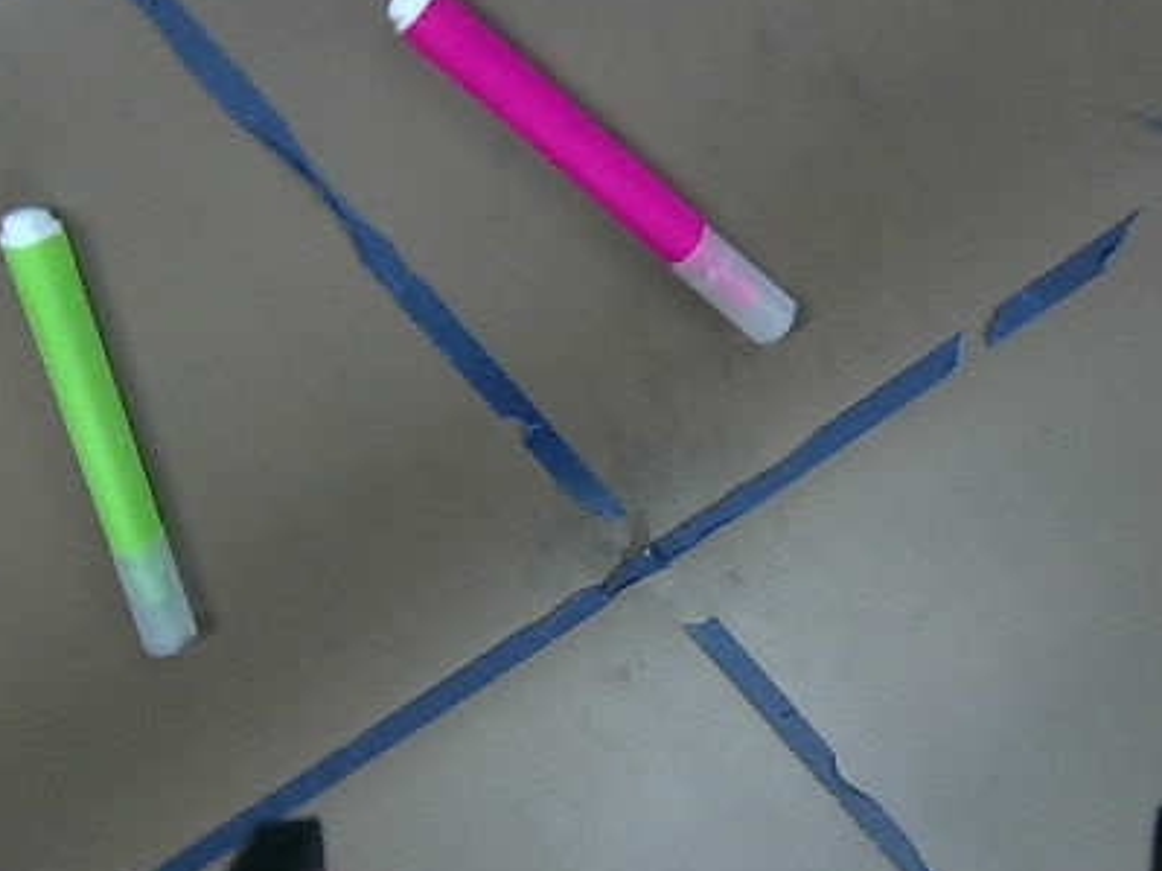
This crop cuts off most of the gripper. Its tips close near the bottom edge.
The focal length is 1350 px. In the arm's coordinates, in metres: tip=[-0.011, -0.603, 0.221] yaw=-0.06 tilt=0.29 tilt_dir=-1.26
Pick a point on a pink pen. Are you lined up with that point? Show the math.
Pink pen: at (435, 21)
Spot straight below the gripper: (587, 282)
Error right in the image ≈ -0.036 m
Error up in the image ≈ 0.072 m
Image right, in the arm's axes = (cos(yaw), sin(yaw)) = (cos(-0.06), sin(-0.06)) = (0.998, -0.060)
Image up, in the arm's axes = (-sin(yaw), cos(yaw)) = (0.060, 0.998)
Move = error right * image right + error up * image up = -0.036 * (0.998, -0.060) + 0.072 * (0.060, 0.998) = (-0.032, 0.074) m
New position = tip + move = (-0.011, -0.603) + (-0.032, 0.074) = (-0.043, -0.529) m
Length of the move = sqrt((-0.032)^2 + 0.074^2) = 0.081 m
Lined up (within 0.02 m)? 0.081 >= 0.02, so no
